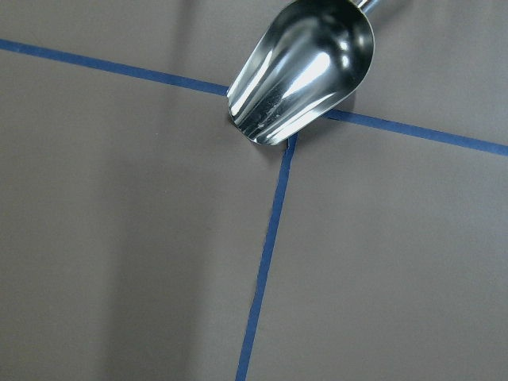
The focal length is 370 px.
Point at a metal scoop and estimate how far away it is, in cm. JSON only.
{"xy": [311, 59], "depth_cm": 34.4}
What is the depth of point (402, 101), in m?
0.368
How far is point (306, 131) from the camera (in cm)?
36.8
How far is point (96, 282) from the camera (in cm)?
36.9
